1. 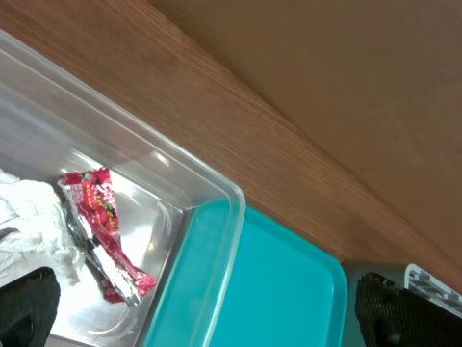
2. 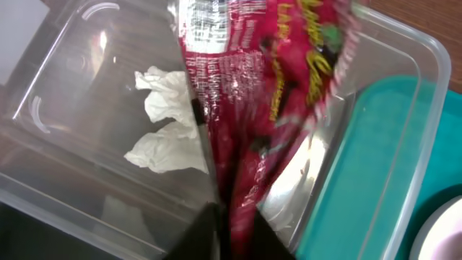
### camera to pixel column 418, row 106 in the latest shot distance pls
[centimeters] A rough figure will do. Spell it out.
Fourteen centimetres.

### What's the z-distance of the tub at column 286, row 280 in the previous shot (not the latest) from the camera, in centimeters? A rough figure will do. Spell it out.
Forty-five centimetres.

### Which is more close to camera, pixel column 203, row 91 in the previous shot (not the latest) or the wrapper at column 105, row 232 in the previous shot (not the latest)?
The wrapper at column 105, row 232 in the previous shot (not the latest).

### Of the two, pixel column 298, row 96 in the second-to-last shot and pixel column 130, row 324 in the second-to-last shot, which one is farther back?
Pixel column 298, row 96 in the second-to-last shot.

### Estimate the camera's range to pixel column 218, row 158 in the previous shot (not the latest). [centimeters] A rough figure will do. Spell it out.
Forty-three centimetres.

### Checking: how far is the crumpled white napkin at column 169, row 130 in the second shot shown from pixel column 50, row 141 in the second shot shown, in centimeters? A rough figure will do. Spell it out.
Twelve centimetres.

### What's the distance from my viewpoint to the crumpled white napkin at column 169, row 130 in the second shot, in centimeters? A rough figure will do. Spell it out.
Twenty-one centimetres.

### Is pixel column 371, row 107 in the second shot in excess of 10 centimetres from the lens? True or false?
True.

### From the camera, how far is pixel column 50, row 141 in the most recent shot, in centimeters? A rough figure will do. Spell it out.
Twenty-two centimetres.

